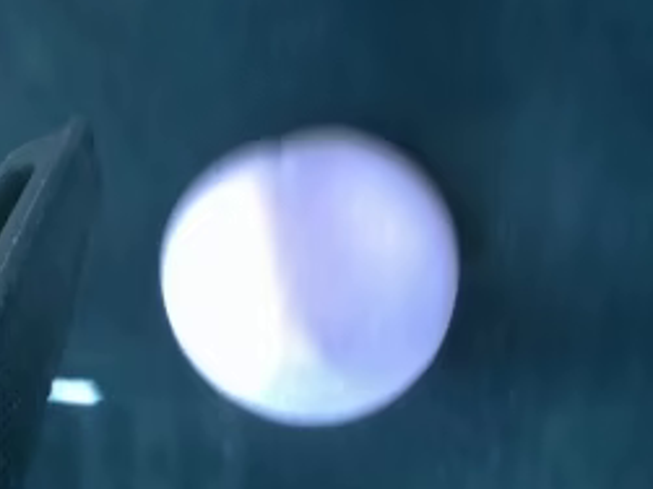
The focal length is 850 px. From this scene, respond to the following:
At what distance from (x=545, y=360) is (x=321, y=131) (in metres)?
0.092

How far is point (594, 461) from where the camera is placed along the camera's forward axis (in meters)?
0.253

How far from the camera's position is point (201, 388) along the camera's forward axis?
0.246 meters

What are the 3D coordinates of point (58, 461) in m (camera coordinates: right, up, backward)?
(-0.082, -0.066, -0.263)

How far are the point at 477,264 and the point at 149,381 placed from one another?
99mm

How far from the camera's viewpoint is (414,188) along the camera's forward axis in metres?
0.188

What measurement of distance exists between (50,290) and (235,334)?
76mm

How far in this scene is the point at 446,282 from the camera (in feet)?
0.629

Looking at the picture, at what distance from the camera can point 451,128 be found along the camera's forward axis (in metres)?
0.207

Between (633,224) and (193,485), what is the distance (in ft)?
0.492

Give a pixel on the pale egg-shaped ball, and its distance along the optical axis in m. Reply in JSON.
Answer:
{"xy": [308, 277], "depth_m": 0.176}

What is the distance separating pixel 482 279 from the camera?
0.228 m

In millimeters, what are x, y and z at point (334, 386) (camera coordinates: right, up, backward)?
(2, -30, -183)

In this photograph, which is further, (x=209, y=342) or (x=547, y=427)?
(x=547, y=427)

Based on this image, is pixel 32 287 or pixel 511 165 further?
pixel 511 165

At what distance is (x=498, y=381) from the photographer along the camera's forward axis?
0.244 meters

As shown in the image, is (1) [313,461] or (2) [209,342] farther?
(1) [313,461]

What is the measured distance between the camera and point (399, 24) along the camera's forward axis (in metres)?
0.195
